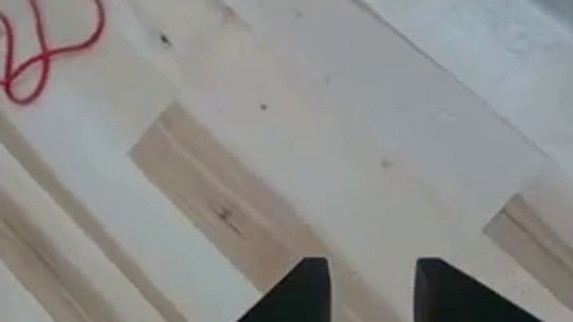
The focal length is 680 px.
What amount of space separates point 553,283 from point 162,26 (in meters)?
0.223

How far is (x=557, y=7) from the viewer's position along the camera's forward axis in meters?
0.296

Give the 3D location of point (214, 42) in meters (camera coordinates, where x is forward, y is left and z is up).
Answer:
(0.339, 0.035, 0.058)

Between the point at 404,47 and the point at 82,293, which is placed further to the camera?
the point at 82,293

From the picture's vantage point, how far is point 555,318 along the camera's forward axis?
0.936ft

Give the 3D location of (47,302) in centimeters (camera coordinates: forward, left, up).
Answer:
(35.1, 12.2, -7.2)

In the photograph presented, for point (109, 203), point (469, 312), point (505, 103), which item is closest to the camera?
point (469, 312)

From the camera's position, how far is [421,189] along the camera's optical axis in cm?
30.5

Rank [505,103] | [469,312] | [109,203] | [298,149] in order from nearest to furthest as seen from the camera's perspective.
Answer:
[469,312], [505,103], [298,149], [109,203]

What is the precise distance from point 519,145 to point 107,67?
0.679 ft

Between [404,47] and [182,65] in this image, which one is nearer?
[404,47]

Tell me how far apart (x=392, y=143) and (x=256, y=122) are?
0.066 metres

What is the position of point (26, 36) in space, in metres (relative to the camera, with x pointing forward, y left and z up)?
(0.368, 0.139, 0.066)

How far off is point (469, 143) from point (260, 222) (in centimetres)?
10.4

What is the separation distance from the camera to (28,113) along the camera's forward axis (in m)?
0.364

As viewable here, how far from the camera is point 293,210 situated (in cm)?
32.0

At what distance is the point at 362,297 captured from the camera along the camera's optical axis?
308 mm

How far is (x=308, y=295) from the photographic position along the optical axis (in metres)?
0.089

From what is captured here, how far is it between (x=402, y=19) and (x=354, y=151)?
0.065 metres

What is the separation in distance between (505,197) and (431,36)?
0.080 m

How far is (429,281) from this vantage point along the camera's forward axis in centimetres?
9.7

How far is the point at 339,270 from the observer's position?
31.2 centimetres

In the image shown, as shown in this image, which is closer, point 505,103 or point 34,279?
point 505,103
